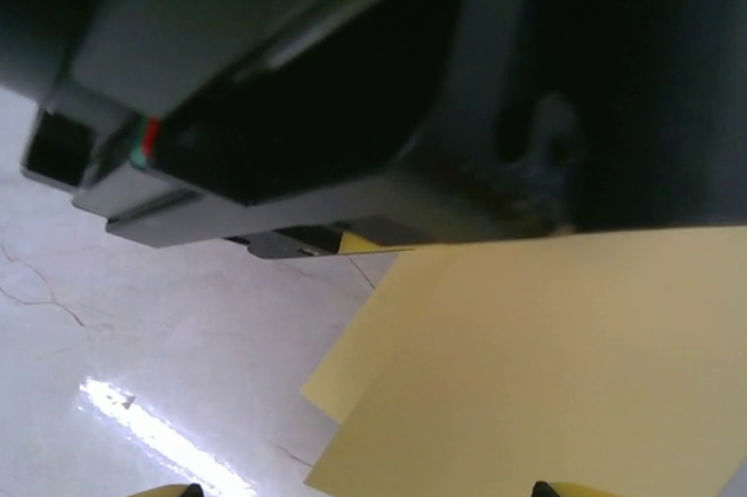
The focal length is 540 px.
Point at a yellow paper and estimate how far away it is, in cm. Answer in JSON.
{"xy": [622, 361], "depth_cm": 13.8}
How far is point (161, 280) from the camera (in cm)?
15.4
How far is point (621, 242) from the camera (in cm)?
13.9
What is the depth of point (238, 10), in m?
0.031
